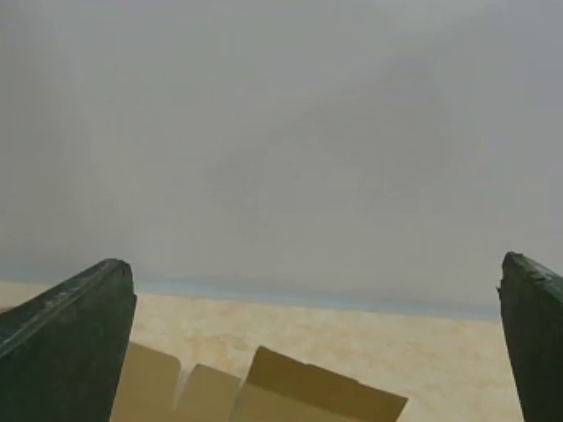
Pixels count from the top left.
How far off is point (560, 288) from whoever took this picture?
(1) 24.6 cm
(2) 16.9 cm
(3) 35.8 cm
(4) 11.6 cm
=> (4)
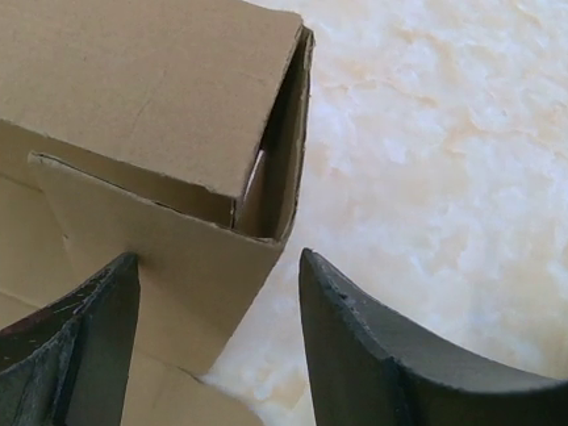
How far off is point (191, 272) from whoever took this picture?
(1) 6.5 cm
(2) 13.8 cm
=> (2)
